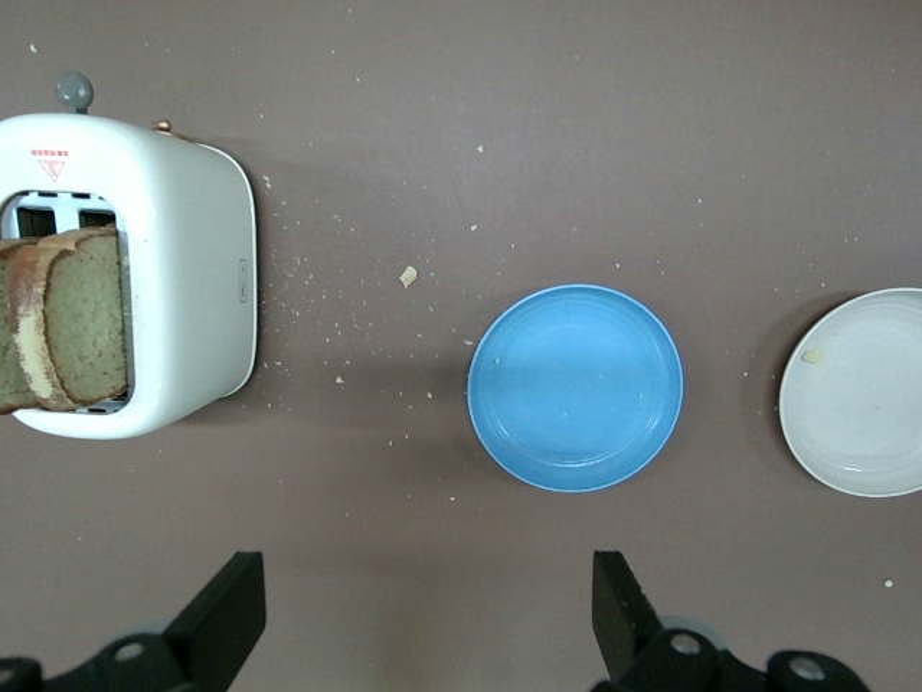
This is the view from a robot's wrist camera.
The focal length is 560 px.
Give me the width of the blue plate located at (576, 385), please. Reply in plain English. The width of the blue plate located at (576, 385) is 19.9 centimetres.
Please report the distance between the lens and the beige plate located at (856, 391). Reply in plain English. The camera is separated from the beige plate located at (856, 391) by 52.1 centimetres.
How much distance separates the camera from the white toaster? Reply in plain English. Relative to the camera, the white toaster sits at a depth of 39.5 centimetres.
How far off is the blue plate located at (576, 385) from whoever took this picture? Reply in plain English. The range from the camera to the blue plate located at (576, 385) is 53.3 centimetres.
